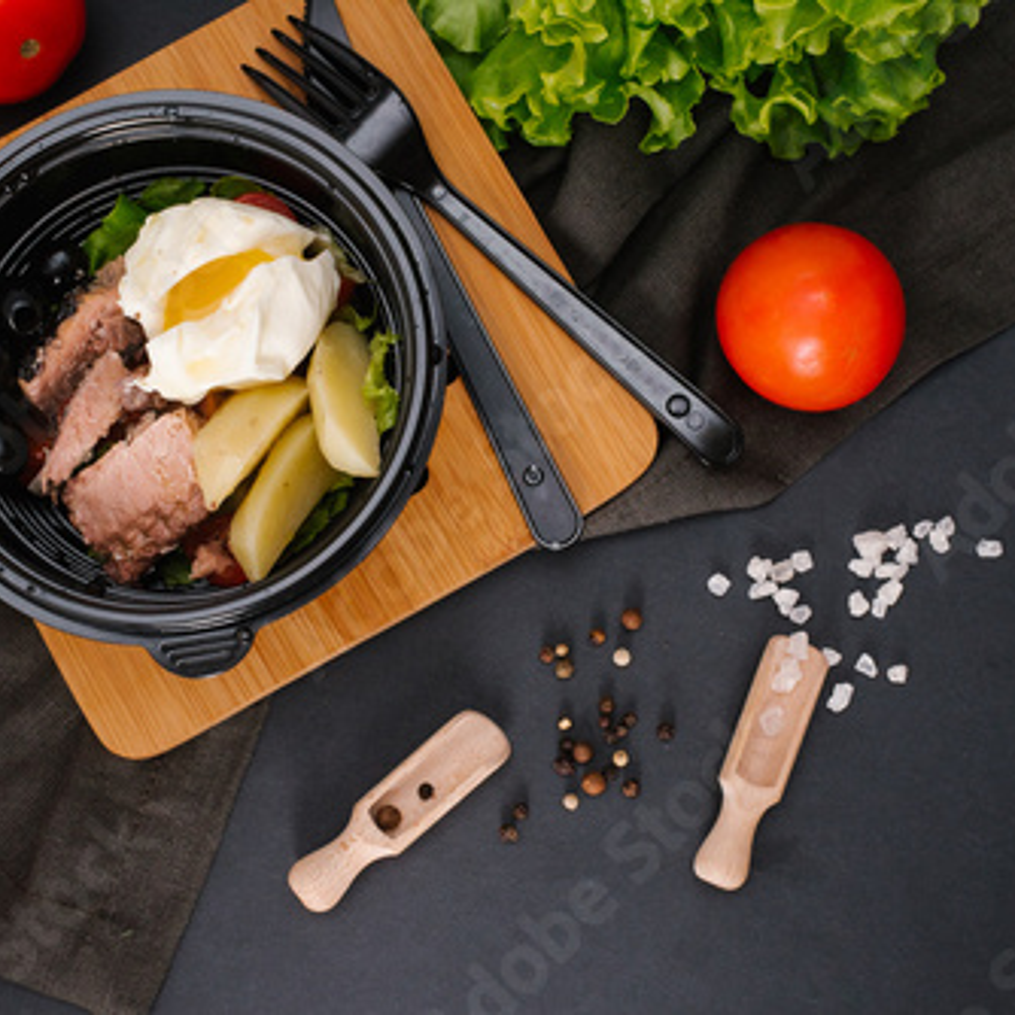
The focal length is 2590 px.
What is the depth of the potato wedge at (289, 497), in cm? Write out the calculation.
Opposite edges: (308, 413), (250, 581)
Real size: about 5.9 cm
Size in the image = sqrt((308 - 250)^2 + (581 - 413)^2) = 178 px
Depth = focal length * real size / size in the image = 2590 * 5.9 / 178 = 85.8 cm
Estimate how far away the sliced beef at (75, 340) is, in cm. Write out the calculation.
Opposite edges: (125, 271), (22, 388)
Real size: about 5.3 cm
Size in the image = sqrt((125 - 22)^2 + (388 - 271)^2) = 156 px
Depth = focal length * real size / size in the image = 2590 * 5.3 / 156 = 88.0 cm
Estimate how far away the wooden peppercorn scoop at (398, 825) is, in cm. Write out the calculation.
Opposite edges: (296, 900), (497, 725)
Real size: about 9.8 cm
Size in the image = sqrt((497 - 296)^2 + (900 - 725)^2) = 267 px
Depth = focal length * real size / size in the image = 2590 * 9.8 / 267 = 95.1 cm
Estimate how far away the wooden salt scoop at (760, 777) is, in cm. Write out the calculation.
Opposite edges: (803, 634), (712, 886)
Real size: about 9.9 cm
Size in the image = sqrt((803 - 712)^2 + (886 - 634)^2) = 268 px
Depth = focal length * real size / size in the image = 2590 * 9.9 / 268 = 95.7 cm
